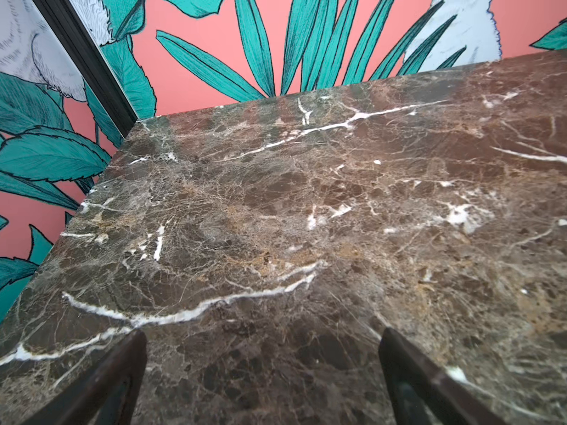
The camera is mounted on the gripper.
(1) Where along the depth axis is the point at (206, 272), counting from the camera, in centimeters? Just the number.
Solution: 20.0
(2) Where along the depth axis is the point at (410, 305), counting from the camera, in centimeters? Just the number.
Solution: 17.1
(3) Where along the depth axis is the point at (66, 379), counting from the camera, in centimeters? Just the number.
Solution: 15.9
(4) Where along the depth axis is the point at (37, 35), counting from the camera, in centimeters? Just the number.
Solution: 27.4
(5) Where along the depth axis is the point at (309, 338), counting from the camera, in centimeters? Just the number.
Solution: 16.3
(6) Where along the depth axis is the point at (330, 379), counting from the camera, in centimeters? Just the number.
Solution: 14.9
